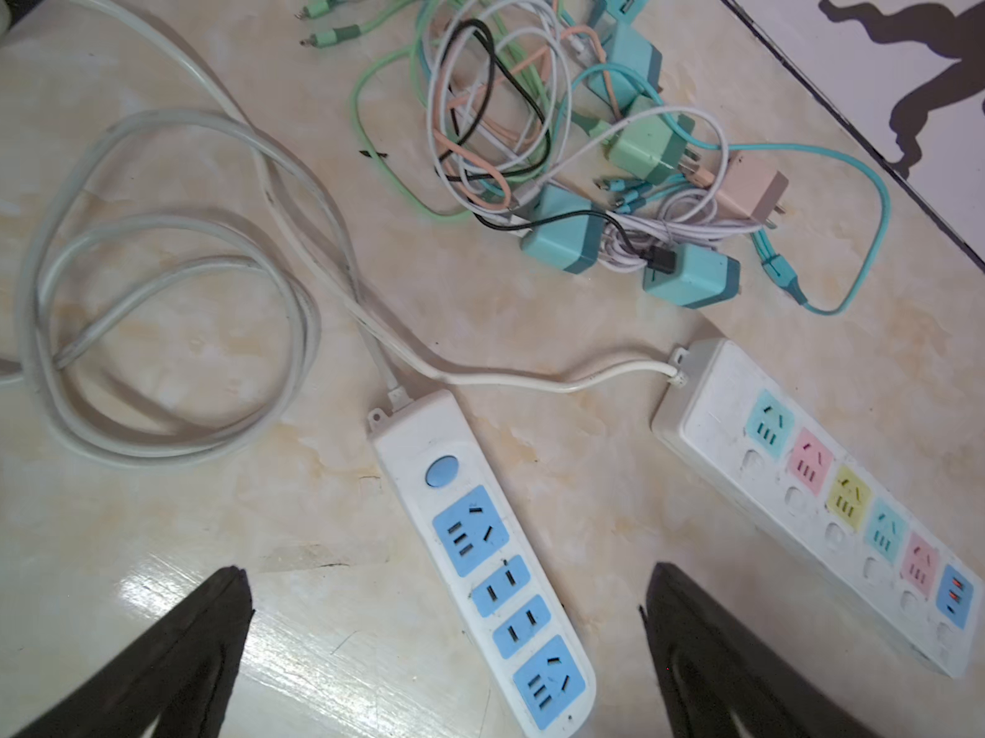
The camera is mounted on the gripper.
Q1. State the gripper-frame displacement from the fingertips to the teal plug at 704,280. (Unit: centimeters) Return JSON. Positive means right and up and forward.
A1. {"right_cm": 17.5, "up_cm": 0.5, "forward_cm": 20.3}

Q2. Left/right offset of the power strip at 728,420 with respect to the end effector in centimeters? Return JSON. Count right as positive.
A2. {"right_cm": 19.3}

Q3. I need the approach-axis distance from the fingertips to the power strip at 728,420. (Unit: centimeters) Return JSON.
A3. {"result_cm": 16.7}

